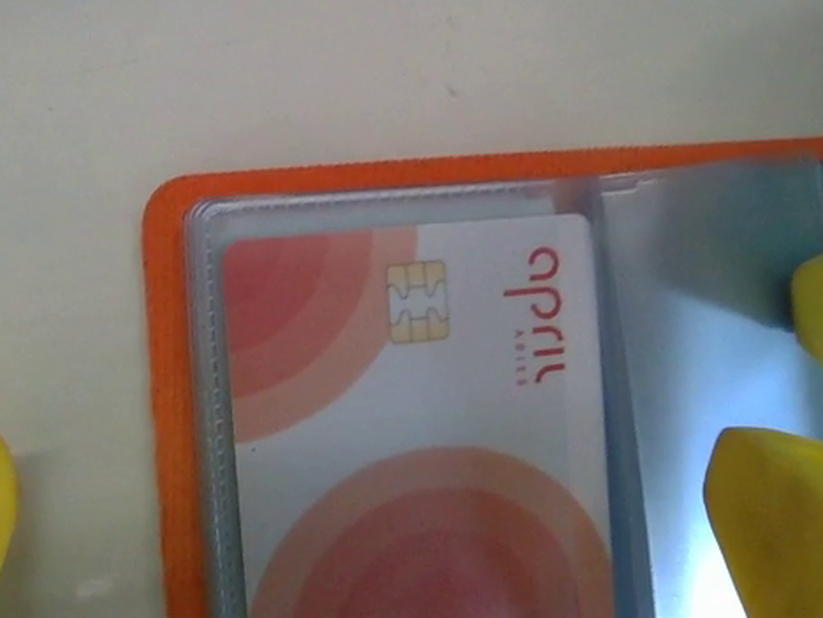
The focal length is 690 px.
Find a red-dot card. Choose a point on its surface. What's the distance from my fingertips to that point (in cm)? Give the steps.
Where the fingertips would meet: at (358, 466), depth ≈ 9.4 cm
Red-dot card: at (419, 407), depth ≈ 10.1 cm
Forward = object depth - fingertip depth = 10.1 - 9.4 = 0.7 cm
Right of the fingertips ≈ 0.9 cm
Down from the fingertips ≈ -0.6 cm
Distance = √(forward² + right² + down²) = √(0.7² + 0.9² + (-0.6)²) = 1.3 cm
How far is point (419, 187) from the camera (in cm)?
10.7
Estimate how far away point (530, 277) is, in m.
0.104
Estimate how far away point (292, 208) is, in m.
0.104
